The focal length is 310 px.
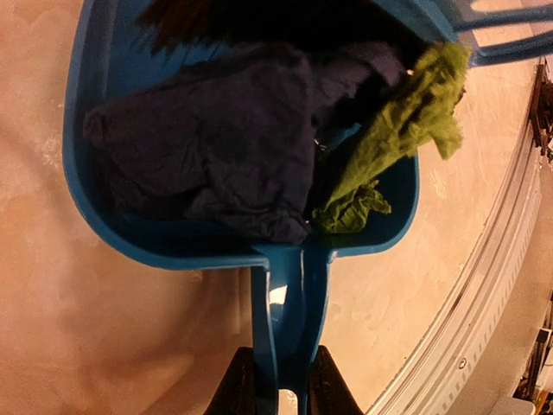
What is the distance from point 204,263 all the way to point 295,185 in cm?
2.6

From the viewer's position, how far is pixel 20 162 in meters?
0.062

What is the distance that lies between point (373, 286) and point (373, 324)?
0.068ft

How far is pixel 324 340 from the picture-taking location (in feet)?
0.397

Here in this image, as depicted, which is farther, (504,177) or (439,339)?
(504,177)

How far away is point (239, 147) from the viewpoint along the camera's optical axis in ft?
0.205

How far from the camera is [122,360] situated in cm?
7.9

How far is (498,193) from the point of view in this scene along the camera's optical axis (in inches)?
8.42

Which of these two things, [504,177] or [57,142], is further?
[504,177]

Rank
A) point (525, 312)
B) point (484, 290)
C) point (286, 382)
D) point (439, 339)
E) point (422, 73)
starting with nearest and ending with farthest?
point (422, 73) → point (286, 382) → point (439, 339) → point (484, 290) → point (525, 312)

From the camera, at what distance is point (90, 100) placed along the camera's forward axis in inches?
2.47

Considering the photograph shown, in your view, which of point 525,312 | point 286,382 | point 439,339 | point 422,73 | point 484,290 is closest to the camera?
point 422,73

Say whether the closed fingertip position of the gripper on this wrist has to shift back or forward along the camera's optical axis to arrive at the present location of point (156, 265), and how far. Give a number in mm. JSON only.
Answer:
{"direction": "back", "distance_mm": 34}

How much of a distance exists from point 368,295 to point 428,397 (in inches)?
5.32

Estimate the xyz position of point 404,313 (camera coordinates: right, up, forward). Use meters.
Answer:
(0.069, -0.057, 0.150)

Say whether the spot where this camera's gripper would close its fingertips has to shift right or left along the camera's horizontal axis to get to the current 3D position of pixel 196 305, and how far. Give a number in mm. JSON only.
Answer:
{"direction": "left", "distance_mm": 27}

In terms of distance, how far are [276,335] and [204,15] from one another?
0.093m

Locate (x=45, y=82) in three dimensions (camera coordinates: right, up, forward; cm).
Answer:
(-6.5, 3.5, 6.3)

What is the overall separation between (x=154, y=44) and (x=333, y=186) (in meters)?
0.062

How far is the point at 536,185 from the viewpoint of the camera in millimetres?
287

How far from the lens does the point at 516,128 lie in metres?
0.243

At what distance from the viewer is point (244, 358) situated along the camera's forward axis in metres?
0.075

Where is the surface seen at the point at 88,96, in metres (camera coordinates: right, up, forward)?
(-0.046, 0.027, 0.062)

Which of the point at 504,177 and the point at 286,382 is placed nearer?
the point at 286,382

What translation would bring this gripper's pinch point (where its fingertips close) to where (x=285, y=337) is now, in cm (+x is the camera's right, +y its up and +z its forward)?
(0.1, 1.3, -1.1)

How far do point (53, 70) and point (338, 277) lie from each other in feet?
0.410

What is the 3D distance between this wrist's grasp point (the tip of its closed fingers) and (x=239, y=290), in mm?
27
